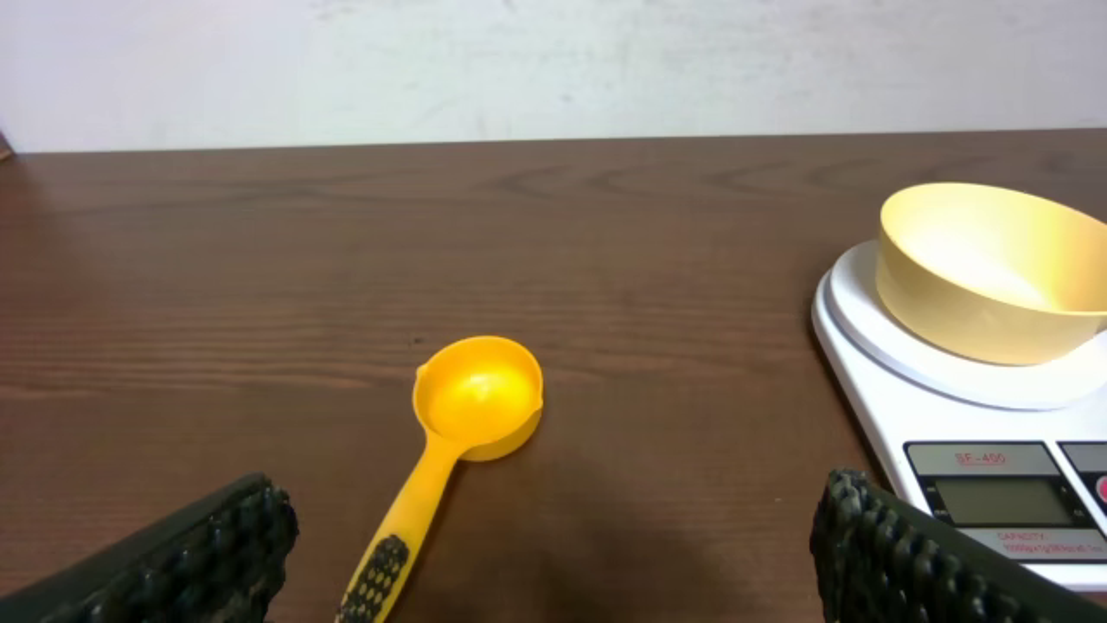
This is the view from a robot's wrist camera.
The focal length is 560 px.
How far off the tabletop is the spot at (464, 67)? 3.0 in
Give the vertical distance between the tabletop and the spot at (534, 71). 2.7 in
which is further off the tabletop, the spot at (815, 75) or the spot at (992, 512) the spot at (815, 75)
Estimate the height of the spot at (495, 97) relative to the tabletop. 1.8 in
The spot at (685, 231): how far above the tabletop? 0.0 in
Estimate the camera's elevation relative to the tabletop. 9.2 in
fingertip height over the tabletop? 5.8 in
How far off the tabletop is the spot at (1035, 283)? 1.8 in
